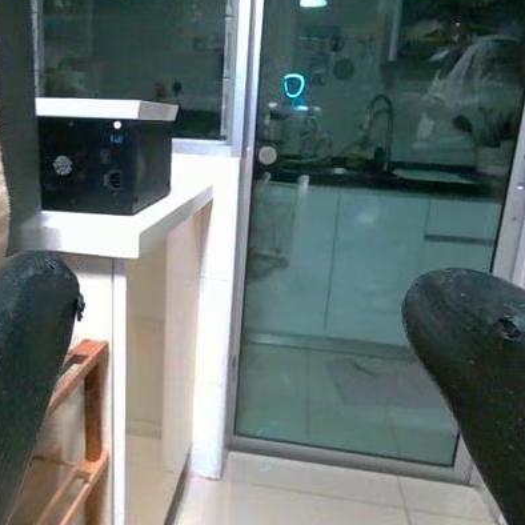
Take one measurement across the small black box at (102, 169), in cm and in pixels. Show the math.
True span ≈ 13.0 cm
Edges: (101, 212), (105, 119)
Span in pixels = √((105 − 101)² + (212 − 119)²) = 93 px
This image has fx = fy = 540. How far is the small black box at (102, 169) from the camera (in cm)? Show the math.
Distance = focal length × true span ÷ span in pixels = 540 × 13.0 ÷ 93 = 75.5 cm
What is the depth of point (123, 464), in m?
0.78
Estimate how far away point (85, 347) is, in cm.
70.7
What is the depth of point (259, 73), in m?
1.05
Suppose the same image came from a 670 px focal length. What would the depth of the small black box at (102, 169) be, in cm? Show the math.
Distance = focal length × true span ÷ span in pixels = 670 × 13.0 ÷ 93 = 93.7 cm
